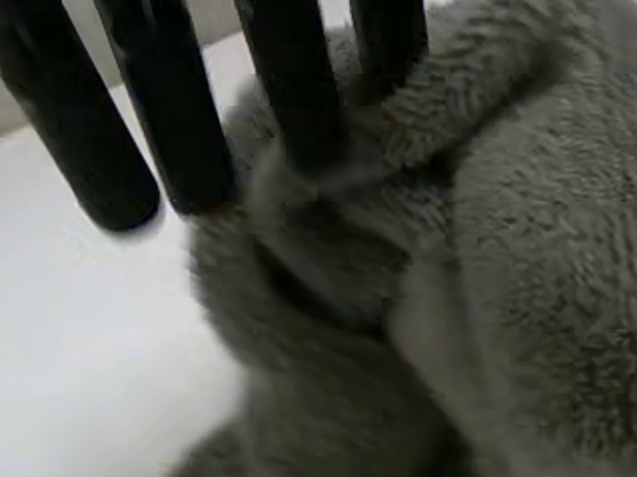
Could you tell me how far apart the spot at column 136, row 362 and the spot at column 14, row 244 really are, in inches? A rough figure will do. It's about 7 inches.
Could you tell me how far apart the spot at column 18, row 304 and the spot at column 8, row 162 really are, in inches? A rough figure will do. It's about 9 inches.
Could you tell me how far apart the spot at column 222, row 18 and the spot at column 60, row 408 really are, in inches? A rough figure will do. It's about 18 inches.
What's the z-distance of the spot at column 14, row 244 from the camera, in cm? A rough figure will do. 48 centimeters.
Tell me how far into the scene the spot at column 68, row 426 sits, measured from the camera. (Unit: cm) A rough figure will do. 34 centimeters from the camera.
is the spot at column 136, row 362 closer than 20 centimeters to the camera no
